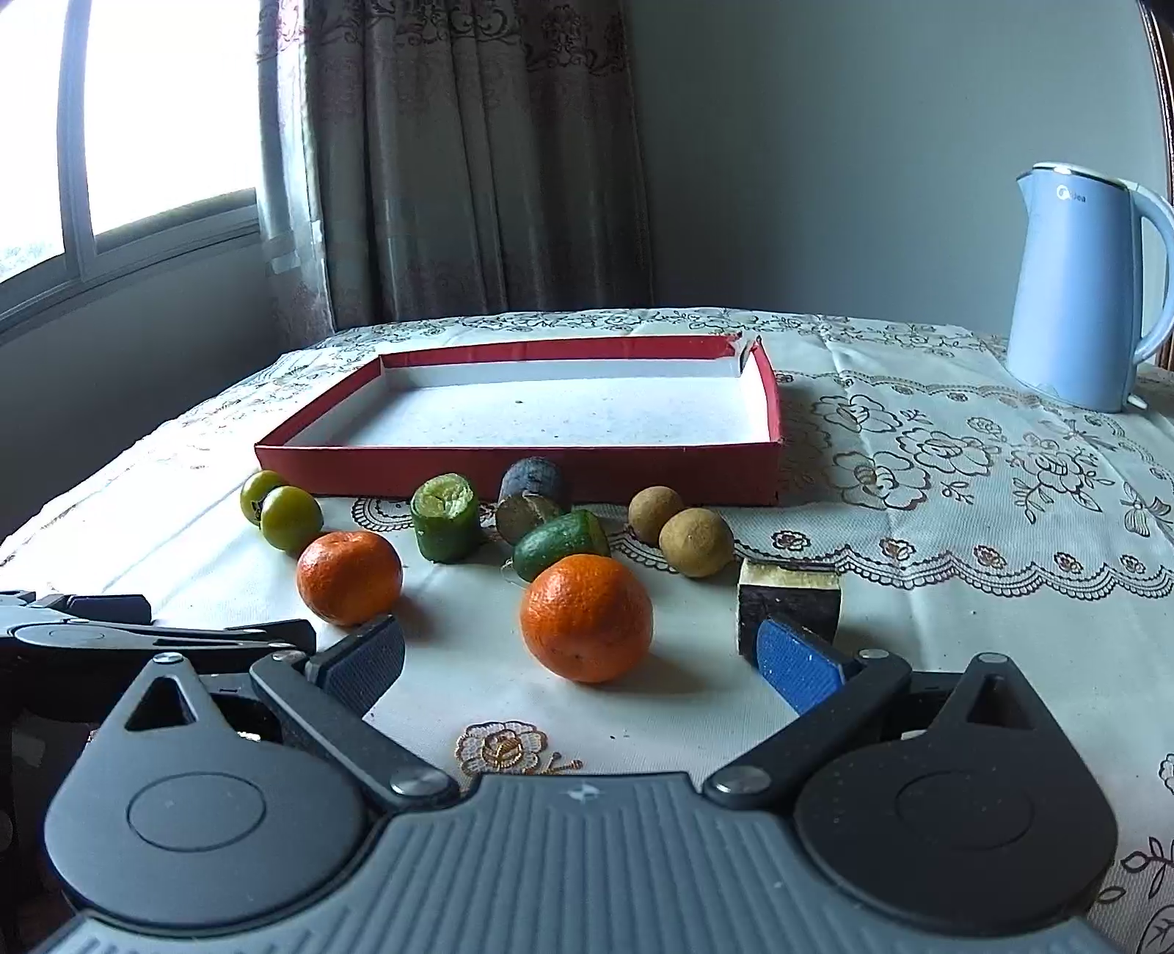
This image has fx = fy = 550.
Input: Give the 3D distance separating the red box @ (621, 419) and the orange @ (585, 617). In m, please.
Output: 0.222
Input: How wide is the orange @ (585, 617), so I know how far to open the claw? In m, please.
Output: 0.041
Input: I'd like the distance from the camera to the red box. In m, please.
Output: 0.366
